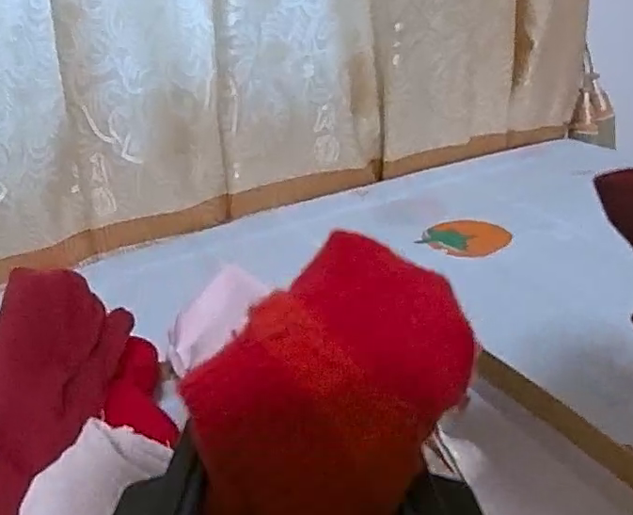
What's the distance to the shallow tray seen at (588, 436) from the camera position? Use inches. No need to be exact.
9 inches
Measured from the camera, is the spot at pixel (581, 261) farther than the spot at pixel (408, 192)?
nope
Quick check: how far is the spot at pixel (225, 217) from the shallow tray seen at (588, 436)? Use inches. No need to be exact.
19 inches
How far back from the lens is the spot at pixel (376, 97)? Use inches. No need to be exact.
26 inches
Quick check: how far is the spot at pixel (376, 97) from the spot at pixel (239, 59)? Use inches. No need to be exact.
7 inches
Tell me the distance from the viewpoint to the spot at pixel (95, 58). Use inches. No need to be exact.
20 inches
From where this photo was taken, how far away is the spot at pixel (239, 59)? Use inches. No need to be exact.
22 inches
